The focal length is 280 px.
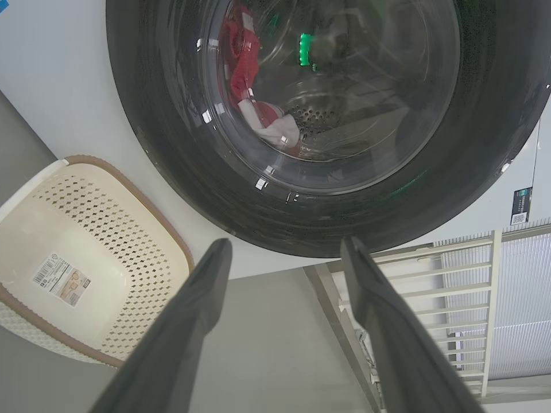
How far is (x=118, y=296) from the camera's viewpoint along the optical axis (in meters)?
0.54

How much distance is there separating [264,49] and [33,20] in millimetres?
285

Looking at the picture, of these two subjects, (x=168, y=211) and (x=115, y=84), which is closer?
(x=115, y=84)

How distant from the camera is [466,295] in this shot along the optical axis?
1482 millimetres

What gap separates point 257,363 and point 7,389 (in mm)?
773

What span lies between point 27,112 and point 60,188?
4.73 inches

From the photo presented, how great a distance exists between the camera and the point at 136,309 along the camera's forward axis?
0.53 metres

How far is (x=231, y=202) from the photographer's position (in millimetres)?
453

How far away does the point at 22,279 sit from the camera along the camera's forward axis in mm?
396

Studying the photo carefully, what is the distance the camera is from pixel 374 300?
8.9 cm

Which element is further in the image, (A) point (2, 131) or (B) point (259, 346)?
(B) point (259, 346)

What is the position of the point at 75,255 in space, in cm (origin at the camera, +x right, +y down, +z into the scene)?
(-34.2, 8.4, 48.1)

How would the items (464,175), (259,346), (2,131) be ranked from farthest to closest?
(259,346), (2,131), (464,175)

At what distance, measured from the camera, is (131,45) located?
33.7cm

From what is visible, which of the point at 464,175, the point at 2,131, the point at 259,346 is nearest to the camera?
the point at 464,175

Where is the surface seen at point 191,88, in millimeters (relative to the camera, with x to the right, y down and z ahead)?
(-115, -163, 396)

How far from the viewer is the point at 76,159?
0.39 m

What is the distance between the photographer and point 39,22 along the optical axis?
0.34m

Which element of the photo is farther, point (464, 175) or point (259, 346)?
point (259, 346)

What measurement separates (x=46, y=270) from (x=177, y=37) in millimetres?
392

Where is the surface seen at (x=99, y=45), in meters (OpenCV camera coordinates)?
(-0.215, -0.197, 0.350)

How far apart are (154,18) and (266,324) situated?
3.422 feet

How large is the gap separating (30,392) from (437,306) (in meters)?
1.81
